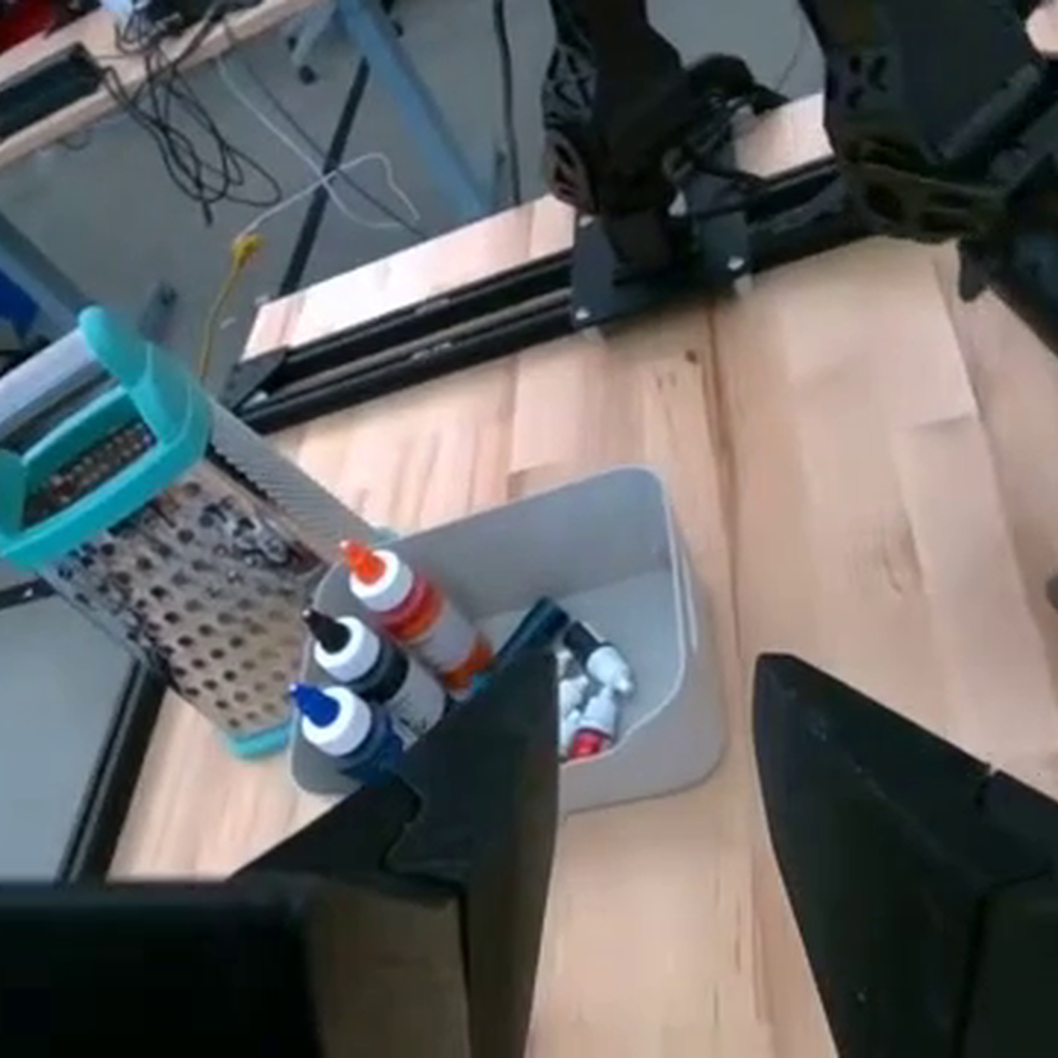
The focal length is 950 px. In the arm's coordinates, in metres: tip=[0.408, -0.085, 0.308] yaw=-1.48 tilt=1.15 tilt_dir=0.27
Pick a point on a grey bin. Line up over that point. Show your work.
Grey bin: pixel (642, 630)
Going straight down, the gripper lands: below the picture
Offset right in the picture ≈ -0.092 m
Offset up in the picture ≈ 0.249 m
Picture right, in the arm's axes = (cos(yaw), sin(yaw)) = (cos(-1.48), sin(-1.48)) = (0.091, -0.996)
Picture up, in the arm's axes = (-sin(yaw), cos(yaw)) = (0.996, 0.091)
Move = offset right × picture right + offset up × picture up = -0.092 × (0.091, -0.996) + 0.249 × (0.996, 0.091) = (0.240, 0.114) m
New position = tip + move = (0.408, -0.085) + (0.240, 0.114) = (0.648, 0.029) m
Length of the move = √(0.240² + 0.114²) = 0.266 m
Lined up before the move (within 0.02 m)? 0.266 ≥ 0.02, so no
